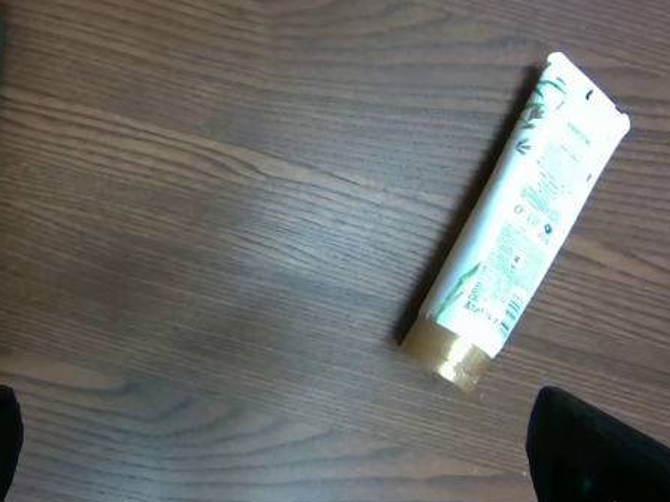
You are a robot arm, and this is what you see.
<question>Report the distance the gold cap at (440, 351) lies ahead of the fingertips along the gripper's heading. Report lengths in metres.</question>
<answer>0.150 metres</answer>
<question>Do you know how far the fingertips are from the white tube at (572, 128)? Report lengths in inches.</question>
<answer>11.2 inches</answer>
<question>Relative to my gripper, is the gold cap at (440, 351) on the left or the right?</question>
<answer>right</answer>
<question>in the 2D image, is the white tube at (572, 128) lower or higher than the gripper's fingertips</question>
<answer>higher</answer>
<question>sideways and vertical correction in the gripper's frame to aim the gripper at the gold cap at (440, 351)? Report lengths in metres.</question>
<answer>right: 0.100 metres, down: 0.104 metres</answer>
